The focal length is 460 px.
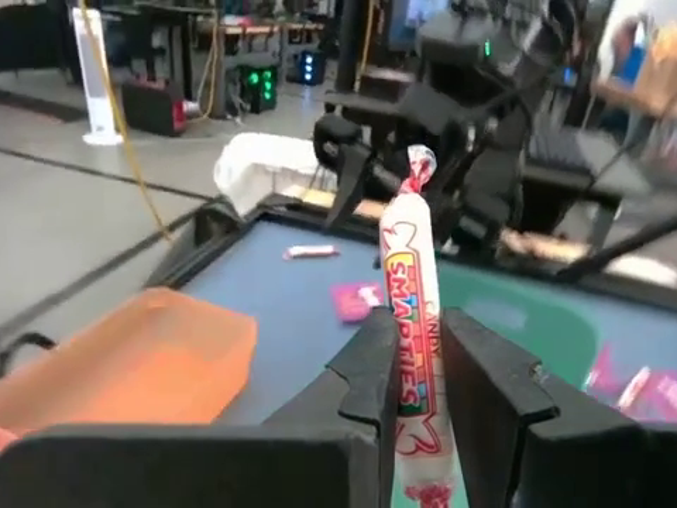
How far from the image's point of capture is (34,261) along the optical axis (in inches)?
84.34

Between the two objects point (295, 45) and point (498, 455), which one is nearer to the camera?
point (498, 455)

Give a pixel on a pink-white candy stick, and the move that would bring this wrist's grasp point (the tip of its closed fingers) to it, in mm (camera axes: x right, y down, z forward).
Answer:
(411, 284), offset (-3, -13, -9)

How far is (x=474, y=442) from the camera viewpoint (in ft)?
0.26

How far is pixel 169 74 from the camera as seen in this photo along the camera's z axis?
420.5cm

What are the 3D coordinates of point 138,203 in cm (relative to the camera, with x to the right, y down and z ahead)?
(-117.8, -29.6, 281.5)

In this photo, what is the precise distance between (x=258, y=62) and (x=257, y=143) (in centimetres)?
296.9

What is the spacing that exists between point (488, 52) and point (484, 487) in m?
0.38

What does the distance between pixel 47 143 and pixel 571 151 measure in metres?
3.70

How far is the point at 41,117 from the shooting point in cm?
405.6

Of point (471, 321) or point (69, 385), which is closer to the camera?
point (471, 321)

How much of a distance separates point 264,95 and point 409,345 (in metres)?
4.87

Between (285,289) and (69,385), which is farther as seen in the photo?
(285,289)

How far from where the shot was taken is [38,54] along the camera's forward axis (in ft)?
15.08

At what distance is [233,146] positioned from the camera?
1.99 metres

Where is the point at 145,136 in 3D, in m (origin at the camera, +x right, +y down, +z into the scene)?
(-1.590, -0.978, 3.936)

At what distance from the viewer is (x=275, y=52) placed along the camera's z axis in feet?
15.60

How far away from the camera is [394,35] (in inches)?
38.74
